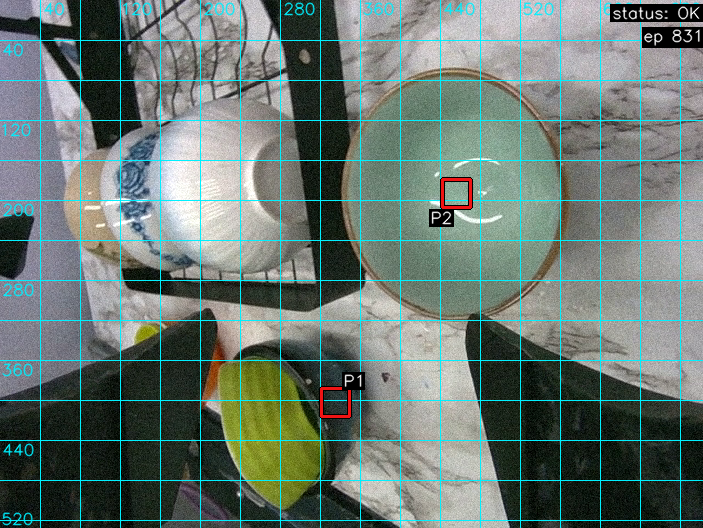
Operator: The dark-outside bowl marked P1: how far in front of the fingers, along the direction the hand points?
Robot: 0.045 m.
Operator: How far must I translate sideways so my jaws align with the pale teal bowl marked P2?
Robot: Right 0.068 m.
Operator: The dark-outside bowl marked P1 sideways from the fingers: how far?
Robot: Left 0.008 m.
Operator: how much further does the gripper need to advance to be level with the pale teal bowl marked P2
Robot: 0.122 m.
